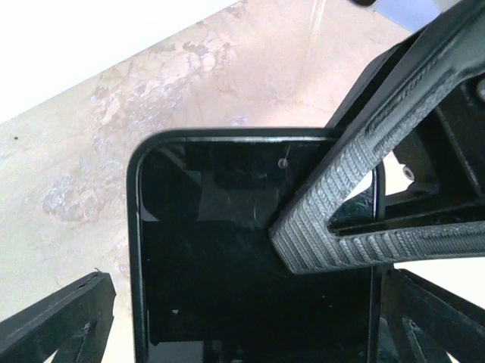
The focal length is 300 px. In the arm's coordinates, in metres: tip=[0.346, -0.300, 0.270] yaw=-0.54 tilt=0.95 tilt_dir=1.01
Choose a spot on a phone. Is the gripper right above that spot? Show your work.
Phone: at (217, 299)
Going straight down, the gripper lands at: (247, 286)
Error right in the picture ≈ -0.009 m
Error up in the picture ≈ -0.004 m
Picture right, in the arm's axes = (cos(yaw), sin(yaw)) = (cos(-0.54), sin(-0.54)) = (0.858, -0.514)
Picture up, in the arm's axes = (-sin(yaw), cos(yaw)) = (0.514, 0.858)
Move = error right × picture right + error up × picture up = -0.009 × (0.858, -0.514) + (-0.004) × (0.514, 0.858) = (-0.010, 0.001) m
New position = tip + move = (0.346, -0.300) + (-0.010, 0.001) = (0.336, -0.299) m
Distance to move = √((-0.010)² + 0.001²) = 0.010 m
Lined up (within 0.02 m)? 0.010 < 0.02, so yes
